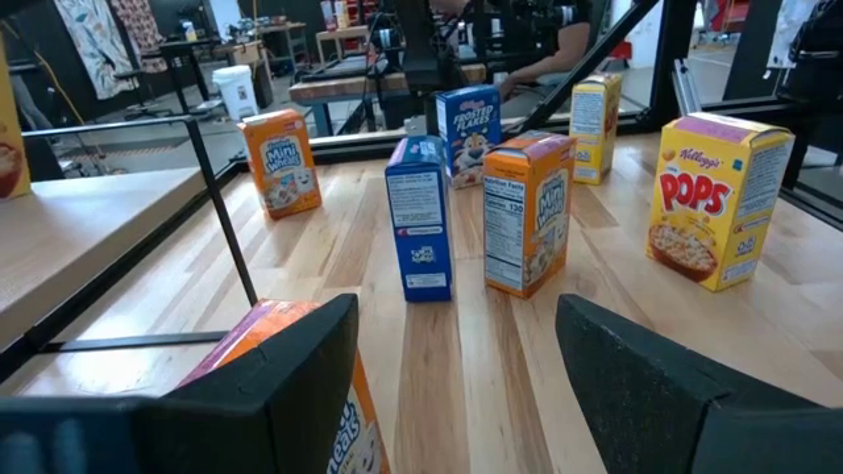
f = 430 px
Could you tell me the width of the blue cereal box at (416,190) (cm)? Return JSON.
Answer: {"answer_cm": 4.4}
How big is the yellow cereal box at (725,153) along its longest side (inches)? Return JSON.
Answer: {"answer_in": 5.1}
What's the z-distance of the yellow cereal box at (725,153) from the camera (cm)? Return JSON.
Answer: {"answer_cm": 30.0}
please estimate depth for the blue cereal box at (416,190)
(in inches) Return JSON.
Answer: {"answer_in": 12.6}
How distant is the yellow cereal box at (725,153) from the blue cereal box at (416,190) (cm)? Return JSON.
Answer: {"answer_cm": 22.1}
